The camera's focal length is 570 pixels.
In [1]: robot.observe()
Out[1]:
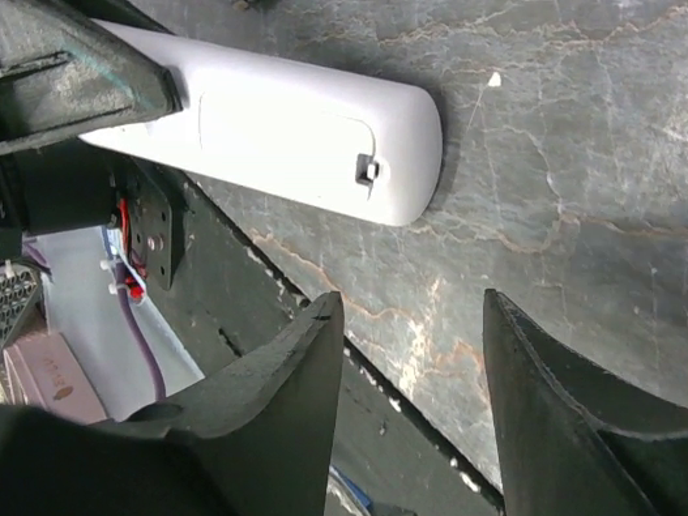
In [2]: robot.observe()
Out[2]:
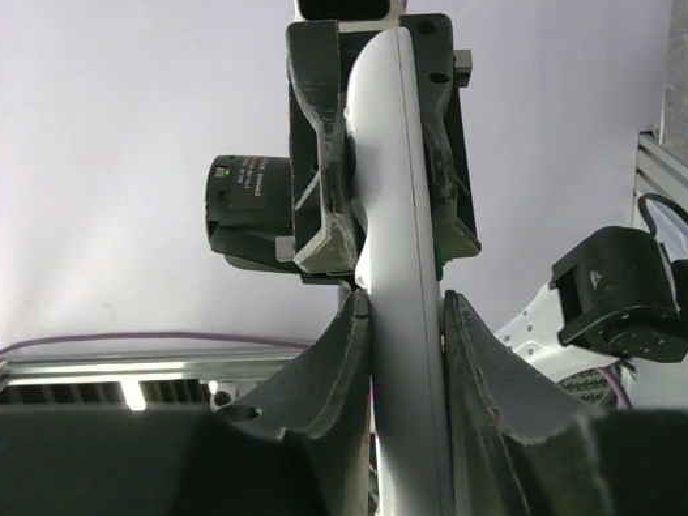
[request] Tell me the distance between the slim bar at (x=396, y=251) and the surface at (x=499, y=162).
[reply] 57.7cm
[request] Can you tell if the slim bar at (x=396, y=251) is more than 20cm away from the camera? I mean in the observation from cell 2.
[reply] no
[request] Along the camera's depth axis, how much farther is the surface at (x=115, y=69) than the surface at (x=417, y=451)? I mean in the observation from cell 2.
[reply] 57.8cm
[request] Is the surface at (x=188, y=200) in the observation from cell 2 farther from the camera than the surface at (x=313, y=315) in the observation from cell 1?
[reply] yes
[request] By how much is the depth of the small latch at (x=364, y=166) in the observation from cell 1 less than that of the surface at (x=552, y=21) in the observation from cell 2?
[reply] 41.6cm
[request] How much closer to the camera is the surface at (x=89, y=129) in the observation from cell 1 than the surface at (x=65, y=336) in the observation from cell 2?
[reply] 69.1cm
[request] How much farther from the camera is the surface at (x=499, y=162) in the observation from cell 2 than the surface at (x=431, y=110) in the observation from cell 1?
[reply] 49.9cm
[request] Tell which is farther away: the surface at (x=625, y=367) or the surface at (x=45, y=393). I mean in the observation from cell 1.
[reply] the surface at (x=45, y=393)
